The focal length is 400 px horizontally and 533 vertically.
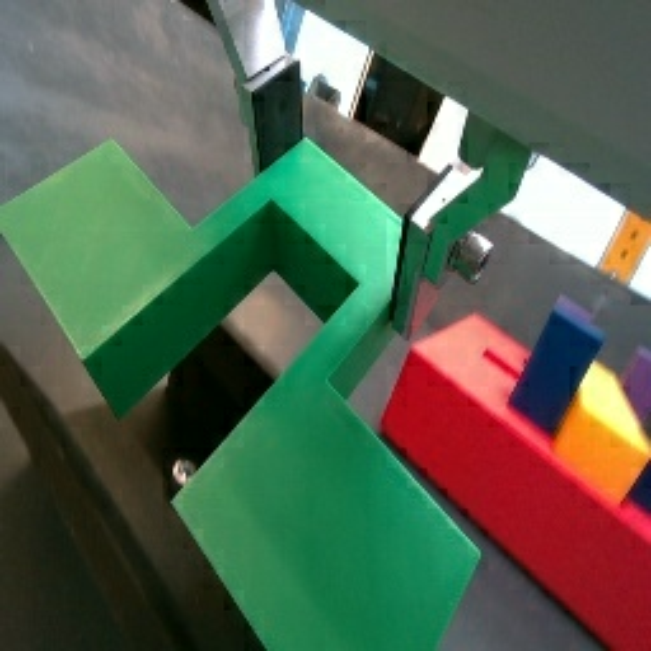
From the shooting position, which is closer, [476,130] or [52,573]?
[476,130]

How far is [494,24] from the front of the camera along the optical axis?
0.06m

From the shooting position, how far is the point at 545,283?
49.3 centimetres

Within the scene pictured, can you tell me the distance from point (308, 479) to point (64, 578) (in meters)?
0.09

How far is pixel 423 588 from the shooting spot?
0.09m

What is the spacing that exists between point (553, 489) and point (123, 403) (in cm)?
22.4

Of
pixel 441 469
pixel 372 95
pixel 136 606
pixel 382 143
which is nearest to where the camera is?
pixel 136 606

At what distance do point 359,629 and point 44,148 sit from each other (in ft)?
1.02

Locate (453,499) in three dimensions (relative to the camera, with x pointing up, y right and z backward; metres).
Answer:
(-0.085, 0.088, -0.256)

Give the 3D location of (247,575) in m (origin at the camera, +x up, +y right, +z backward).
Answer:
(-0.043, -0.016, -0.091)

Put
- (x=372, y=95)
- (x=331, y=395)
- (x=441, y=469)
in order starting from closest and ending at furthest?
(x=331, y=395), (x=441, y=469), (x=372, y=95)

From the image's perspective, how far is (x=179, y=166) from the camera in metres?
0.38

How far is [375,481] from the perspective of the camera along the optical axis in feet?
0.34

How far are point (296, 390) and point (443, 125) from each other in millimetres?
622

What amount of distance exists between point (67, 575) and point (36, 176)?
228 millimetres

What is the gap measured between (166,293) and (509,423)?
20.2 centimetres

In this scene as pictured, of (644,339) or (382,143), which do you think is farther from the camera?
(382,143)

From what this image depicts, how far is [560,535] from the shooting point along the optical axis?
0.22 meters

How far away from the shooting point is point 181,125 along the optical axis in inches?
15.29

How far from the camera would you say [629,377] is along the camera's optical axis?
13.22 inches

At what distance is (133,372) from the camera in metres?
0.13

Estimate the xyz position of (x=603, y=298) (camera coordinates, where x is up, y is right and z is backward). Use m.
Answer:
(0.023, 0.338, -0.465)

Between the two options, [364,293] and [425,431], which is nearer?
[364,293]
